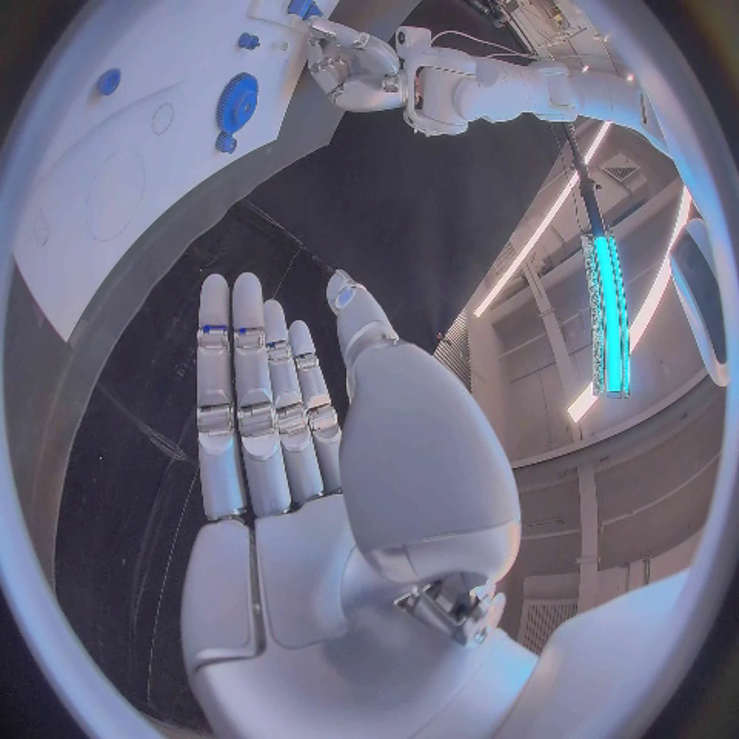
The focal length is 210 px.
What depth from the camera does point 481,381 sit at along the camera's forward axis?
2.031m

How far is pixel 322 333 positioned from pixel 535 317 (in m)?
3.068

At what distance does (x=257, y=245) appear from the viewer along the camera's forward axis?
0.800 m

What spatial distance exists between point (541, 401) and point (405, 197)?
8.509ft

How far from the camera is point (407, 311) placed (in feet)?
3.696

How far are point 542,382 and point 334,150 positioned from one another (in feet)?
9.650

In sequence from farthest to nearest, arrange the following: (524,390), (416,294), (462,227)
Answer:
(524,390) > (416,294) > (462,227)

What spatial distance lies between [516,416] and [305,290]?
2.777 m

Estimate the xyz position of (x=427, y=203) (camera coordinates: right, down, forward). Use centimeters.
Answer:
(29.0, -58.8, 79.2)

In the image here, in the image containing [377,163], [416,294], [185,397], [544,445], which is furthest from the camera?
[544,445]

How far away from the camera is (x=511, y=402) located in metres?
2.381

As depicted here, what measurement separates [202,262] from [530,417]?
10.591ft

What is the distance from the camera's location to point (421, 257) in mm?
948

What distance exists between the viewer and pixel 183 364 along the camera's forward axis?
551 millimetres

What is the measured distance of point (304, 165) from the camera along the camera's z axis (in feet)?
2.176

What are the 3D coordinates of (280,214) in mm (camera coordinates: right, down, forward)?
(-355, -538, 774)

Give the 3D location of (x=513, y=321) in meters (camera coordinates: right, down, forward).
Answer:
(2.323, -0.586, 2.673)

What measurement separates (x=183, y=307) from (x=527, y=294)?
3834 millimetres

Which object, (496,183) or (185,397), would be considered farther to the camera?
(496,183)

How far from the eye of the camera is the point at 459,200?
782mm

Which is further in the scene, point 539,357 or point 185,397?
point 539,357

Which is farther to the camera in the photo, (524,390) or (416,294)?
(524,390)

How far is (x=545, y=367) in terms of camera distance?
6.850 ft
